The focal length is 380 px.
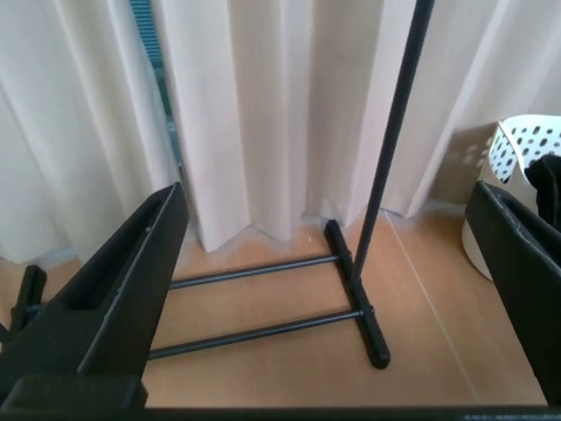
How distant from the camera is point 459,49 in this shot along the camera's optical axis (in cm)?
73.2

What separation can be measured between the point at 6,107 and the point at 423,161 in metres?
0.849

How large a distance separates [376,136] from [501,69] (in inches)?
12.08

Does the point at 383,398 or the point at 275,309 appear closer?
the point at 383,398

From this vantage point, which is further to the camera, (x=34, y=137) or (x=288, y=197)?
(x=288, y=197)

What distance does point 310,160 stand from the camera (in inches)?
37.15

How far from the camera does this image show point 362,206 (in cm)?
107.4

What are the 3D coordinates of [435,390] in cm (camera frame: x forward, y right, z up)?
(78.7, 32.6, -37.8)

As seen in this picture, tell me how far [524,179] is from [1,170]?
101.3 cm

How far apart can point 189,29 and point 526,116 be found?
822mm

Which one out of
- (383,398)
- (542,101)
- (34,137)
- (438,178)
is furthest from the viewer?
(438,178)

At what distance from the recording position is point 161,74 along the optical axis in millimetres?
675

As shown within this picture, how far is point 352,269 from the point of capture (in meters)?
0.959

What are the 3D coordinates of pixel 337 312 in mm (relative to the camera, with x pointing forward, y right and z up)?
(907, 136, -242)

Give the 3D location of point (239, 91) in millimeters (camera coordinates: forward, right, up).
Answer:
(751, -79, 230)

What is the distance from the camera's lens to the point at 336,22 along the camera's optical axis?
69.0 centimetres

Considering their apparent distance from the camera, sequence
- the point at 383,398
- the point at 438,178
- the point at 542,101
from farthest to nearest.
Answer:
1. the point at 438,178
2. the point at 542,101
3. the point at 383,398

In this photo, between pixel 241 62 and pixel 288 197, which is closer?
pixel 241 62

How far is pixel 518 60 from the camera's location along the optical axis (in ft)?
2.597

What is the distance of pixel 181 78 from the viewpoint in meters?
0.651

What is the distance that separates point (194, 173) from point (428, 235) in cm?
68.0

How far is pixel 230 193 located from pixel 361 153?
31.8 centimetres

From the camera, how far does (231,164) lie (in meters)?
0.862
